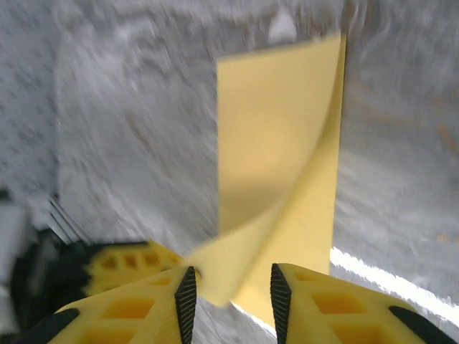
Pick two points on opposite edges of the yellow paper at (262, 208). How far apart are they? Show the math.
Real span ≈ 19.1 cm
Edge pixels: (251, 312), (280, 48)
Span in pixels = √((280 - 251)² + (312 - 48)²) = 266 px
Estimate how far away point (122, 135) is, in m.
0.35
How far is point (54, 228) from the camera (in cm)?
64.4
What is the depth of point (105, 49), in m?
0.36
